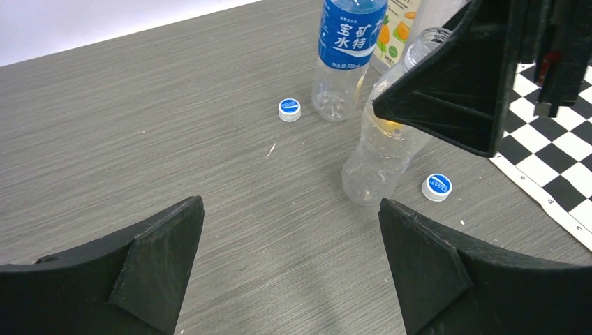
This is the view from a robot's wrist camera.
What advance is still needed to bring the fingertips level with the cap located at (x=288, y=106)?
Answer: The cap located at (x=288, y=106) is 0.24 m ahead.
Would you need to slide right to line up with the wider bottle located at (x=352, y=17)? Yes or no?
Answer: Yes
Report the distance the wider bottle located at (x=352, y=17) lies ahead of the fingertips along the gripper's heading.
Answer: Roughly 0.20 m.
